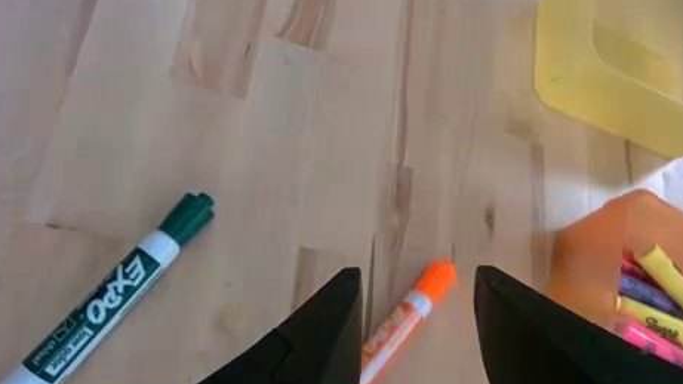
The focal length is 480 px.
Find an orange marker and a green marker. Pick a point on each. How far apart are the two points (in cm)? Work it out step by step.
Orange marker: pixel (408, 316), depth ≈ 28.3 cm
Green marker: pixel (104, 303), depth ≈ 21.1 cm
Gap in the image plane ≈ 13.9 cm
Depth gap = 28.3 - 21.1 = 7.2 cm
Total distance = √(gap in the image plane² + depth gap²) = √(13.9² + 7.2²) = 15.7 cm
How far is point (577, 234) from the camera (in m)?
0.326
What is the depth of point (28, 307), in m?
0.212
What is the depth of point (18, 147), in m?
0.226
